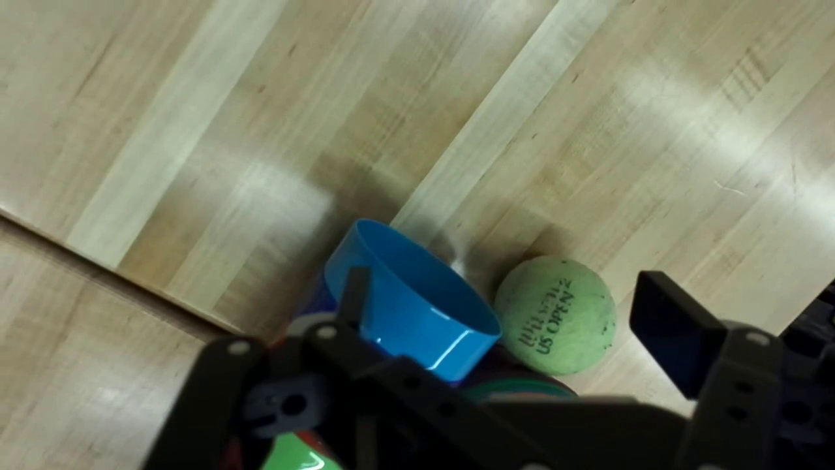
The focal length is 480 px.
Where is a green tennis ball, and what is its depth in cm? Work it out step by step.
Position in the image: (555, 304)
Endpoints: (543, 256), (570, 373)
Apparent size = √((570 − 543)² + (373 − 256)²) = 120 px
Actual size ≈ 6.4 cm
Depth = focal length × actual size ÷ apparent size = 480 × 6.4 ÷ 120 = 25.6 cm
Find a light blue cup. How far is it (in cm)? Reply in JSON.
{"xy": [430, 322], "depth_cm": 19.2}
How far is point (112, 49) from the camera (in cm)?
22.3
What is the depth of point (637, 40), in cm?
26.5
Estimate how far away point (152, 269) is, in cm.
25.7
